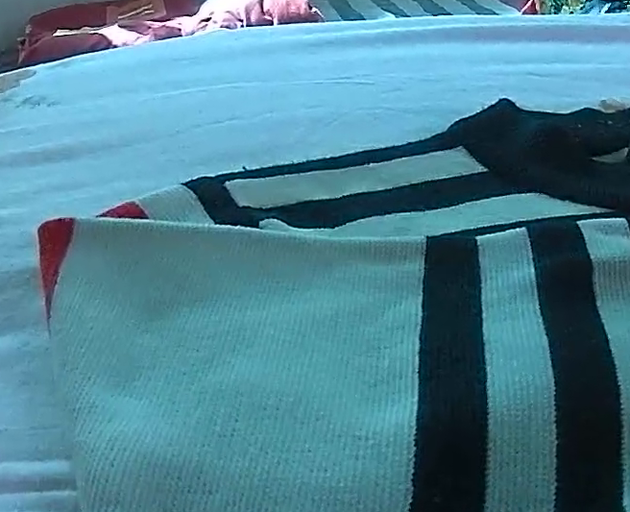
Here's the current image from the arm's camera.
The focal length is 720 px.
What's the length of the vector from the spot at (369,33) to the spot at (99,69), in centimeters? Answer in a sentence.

The real-world distance between the spot at (369,33) and the spot at (99,69) is approximately 19.1 centimetres.

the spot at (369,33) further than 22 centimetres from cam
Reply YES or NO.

YES

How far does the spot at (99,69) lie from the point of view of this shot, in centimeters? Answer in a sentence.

The camera is separated from the spot at (99,69) by 48.2 centimetres.

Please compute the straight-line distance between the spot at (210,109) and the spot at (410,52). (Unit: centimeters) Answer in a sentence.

The 3D distance between the spot at (210,109) and the spot at (410,52) comes to 14.5 centimetres.

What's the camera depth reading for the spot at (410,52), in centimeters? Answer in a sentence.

The camera sees the spot at (410,52) at a depth of 45.9 centimetres.

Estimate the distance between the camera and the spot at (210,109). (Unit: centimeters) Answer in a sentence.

The camera depth at the spot at (210,109) is 39.6 centimetres.

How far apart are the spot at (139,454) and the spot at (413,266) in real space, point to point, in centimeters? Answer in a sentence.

distance from the spot at (139,454) to the spot at (413,266) is roughly 11.1 centimetres

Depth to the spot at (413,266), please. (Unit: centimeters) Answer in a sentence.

In this image, the depth of the spot at (413,266) is roughly 23.9 centimetres.

